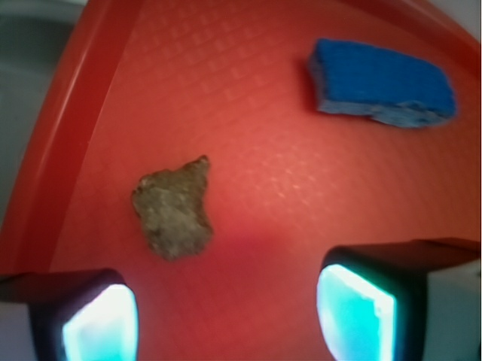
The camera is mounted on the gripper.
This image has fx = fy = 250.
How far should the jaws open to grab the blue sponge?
3.2 centimetres.
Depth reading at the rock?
8.2 centimetres.
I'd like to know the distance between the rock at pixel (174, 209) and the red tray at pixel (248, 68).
7.6 centimetres.
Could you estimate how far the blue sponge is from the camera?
10.3 centimetres.
